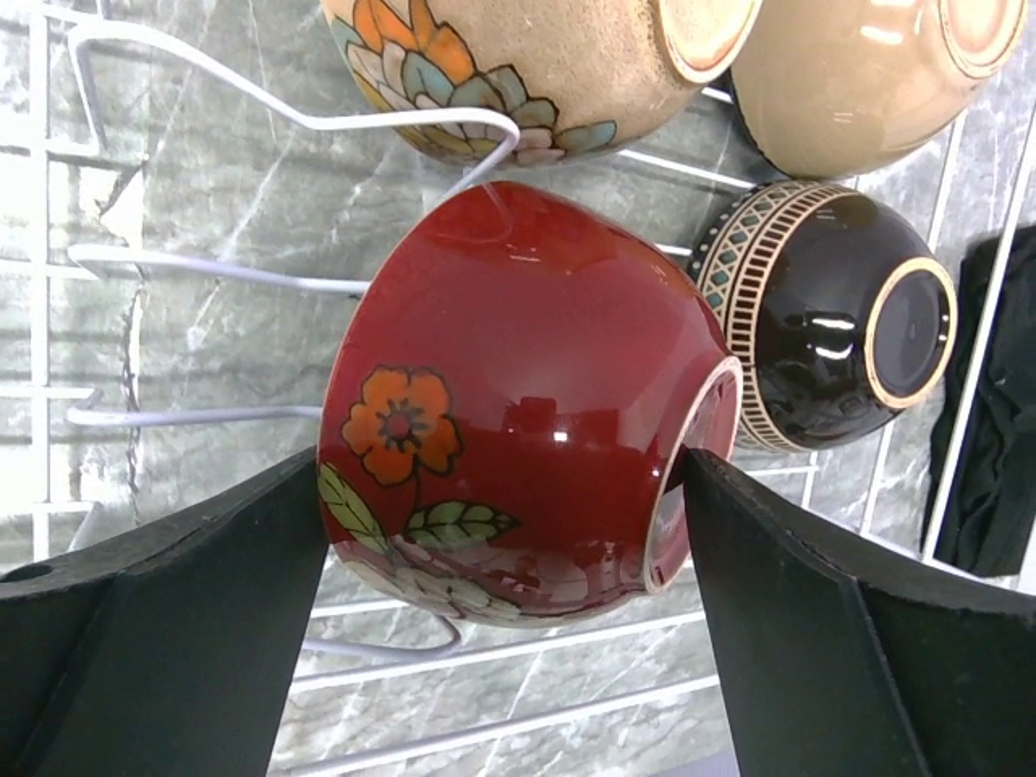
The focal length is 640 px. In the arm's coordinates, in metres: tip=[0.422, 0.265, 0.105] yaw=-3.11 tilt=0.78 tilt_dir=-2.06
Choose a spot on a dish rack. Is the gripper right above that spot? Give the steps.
Dish rack: at (34, 144)
Going straight down, the gripper lands at: (507, 464)
Error right in the picture ≈ -0.099 m
Error up in the picture ≈ 0.076 m
Picture right, in the arm's axes = (cos(yaw), sin(yaw)) = (cos(-3.11), sin(-3.11)) = (-1.000, -0.032)
Picture up, in the arm's axes = (-sin(yaw), cos(yaw)) = (0.032, -1.000)
Move = error right * picture right + error up * picture up = -0.099 * (-1.000, -0.032) + 0.076 * (0.032, -1.000) = (0.101, -0.073) m
Target = tip + move = (0.422, 0.265) + (0.101, -0.073) = (0.523, 0.192) m
Distance to move = sqrt(0.101^2 + (-0.073)^2) = 0.125 m
Lined up (within 0.02 m)? 0.125 >= 0.02, so no
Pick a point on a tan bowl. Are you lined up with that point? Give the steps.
Tan bowl: at (588, 73)
Going straight down, the gripper lands at: (507, 464)
Error right in the picture ≈ 0.014 m
Error up in the picture ≈ 0.084 m
Picture right, in the arm's axes = (cos(yaw), sin(yaw)) = (cos(-3.11), sin(-3.11)) = (-1.000, -0.032)
Picture up, in the arm's axes = (-sin(yaw), cos(yaw)) = (0.032, -1.000)
Move = error right * picture right + error up * picture up = 0.014 * (-1.000, -0.032) + 0.084 * (0.032, -1.000) = (-0.011, -0.084) m
Target = tip + move = (0.422, 0.265) + (-0.011, -0.084) = (0.411, 0.181) m
Distance to move = sqrt((-0.011)^2 + (-0.084)^2) = 0.085 m
Lined up (within 0.02 m)? 0.085 >= 0.02, so no
